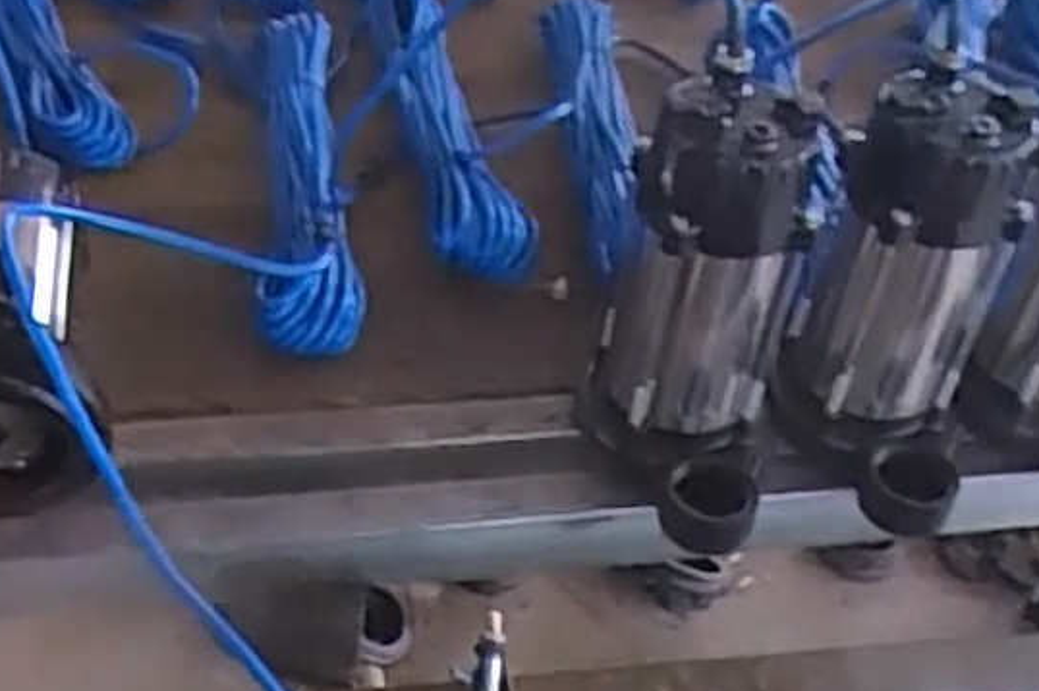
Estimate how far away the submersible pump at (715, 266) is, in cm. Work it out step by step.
Opposite edges: (749, 54), (657, 508)
Physical size ≈ 26.0 cm
Size in pixels = √((749 − 657)² + (508 − 54)²) = 463 px
Focal length ≈ 1340 px
Distance from the camera = focal length × physical size / size in pixels = 1340 × 26.0 / 463 = 75.2 cm
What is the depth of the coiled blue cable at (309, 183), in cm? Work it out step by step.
Opposite edges: (276, 18), (320, 356)
Physical size ≈ 24.7 cm
Size in pixels = √((320 − 276)² + (356 − 18)²) = 341 px
Distance from the camera = focal length × physical size / size in pixels = 1340 × 24.7 / 341 = 97.1 cm
